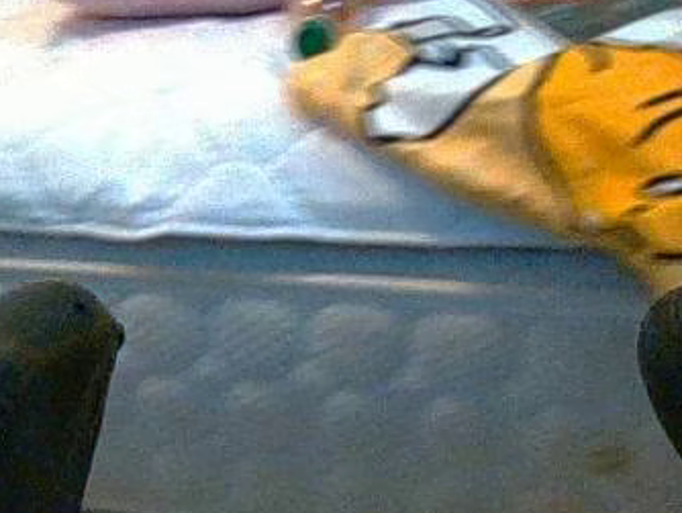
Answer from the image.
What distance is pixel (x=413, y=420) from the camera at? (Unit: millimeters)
525mm
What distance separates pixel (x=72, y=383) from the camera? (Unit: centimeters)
8.6cm
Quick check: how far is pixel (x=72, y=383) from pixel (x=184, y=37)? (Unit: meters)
0.617m
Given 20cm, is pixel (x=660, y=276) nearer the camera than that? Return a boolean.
False
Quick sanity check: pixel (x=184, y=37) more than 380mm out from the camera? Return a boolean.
True
